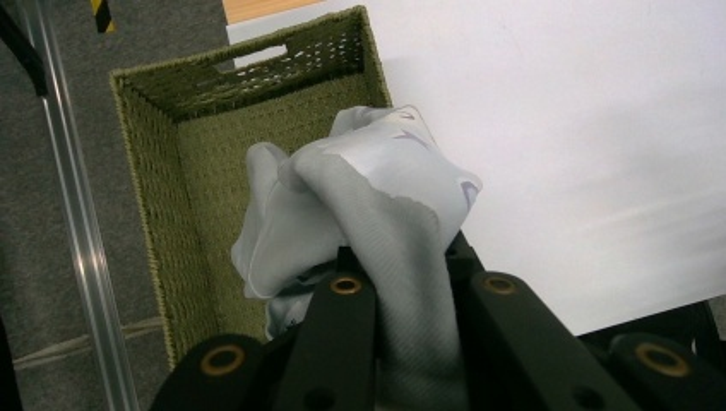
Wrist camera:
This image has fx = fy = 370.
Distance of point (x=40, y=83) from the lens, in inches?
44.1 inches
Distance of point (x=565, y=77) from the lens, in inches?
18.7 inches
Distance of point (x=576, y=96) from the lens, in inches?
18.6 inches
Distance of point (x=220, y=144) from the lens, in inches?
17.9 inches
Distance of point (x=574, y=110) from the lens, in inches?
18.5 inches
Distance of point (x=694, y=79) from the lens, in inches?
18.7 inches
What's the distance from my viewpoint to point (x=149, y=327), in inches?
43.3 inches
